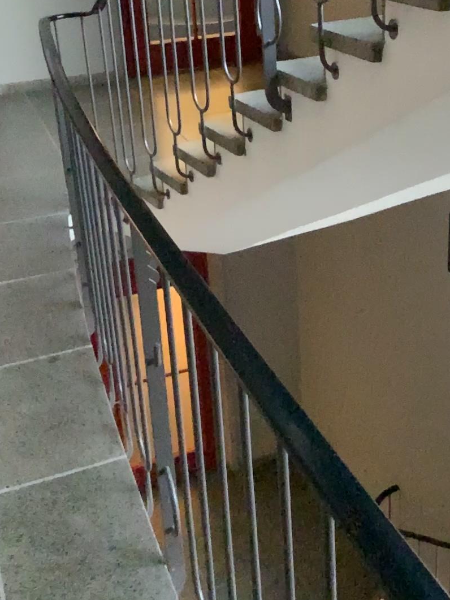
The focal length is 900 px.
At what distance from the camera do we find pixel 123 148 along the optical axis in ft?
13.4

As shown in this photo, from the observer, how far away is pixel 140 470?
241 centimetres

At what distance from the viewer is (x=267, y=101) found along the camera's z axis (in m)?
2.86

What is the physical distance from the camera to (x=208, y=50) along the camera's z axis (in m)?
3.11

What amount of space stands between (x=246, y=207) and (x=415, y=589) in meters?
2.63

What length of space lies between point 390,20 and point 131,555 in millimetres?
1434

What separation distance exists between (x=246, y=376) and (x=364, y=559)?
359 millimetres

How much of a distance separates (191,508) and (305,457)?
0.95m

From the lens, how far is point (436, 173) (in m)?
2.75

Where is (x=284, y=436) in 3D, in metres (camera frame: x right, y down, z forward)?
(0.07, 0.16, 1.10)

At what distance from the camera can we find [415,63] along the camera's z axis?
207 cm

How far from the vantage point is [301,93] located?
2.68m

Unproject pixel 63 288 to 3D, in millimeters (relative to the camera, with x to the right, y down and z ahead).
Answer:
(-623, -49, 3559)

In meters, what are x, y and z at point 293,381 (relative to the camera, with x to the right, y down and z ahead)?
(0.37, 0.44, 4.93)

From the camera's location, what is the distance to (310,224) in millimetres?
3510

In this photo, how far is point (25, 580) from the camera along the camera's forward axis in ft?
7.21
